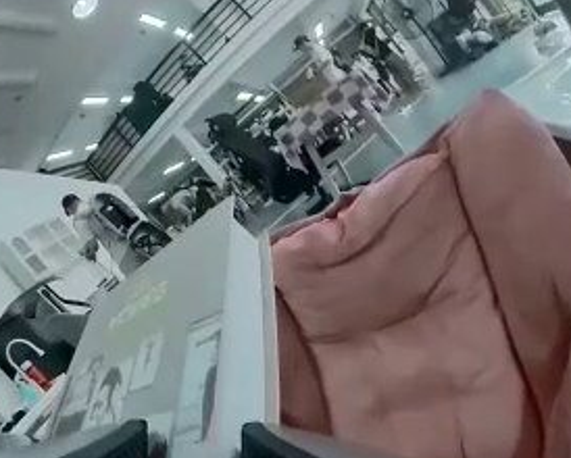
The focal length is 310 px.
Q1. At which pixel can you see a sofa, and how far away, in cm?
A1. (476, 311), 46cm

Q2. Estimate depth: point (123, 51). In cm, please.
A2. Around 598cm

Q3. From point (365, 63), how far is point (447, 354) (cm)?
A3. Around 637cm

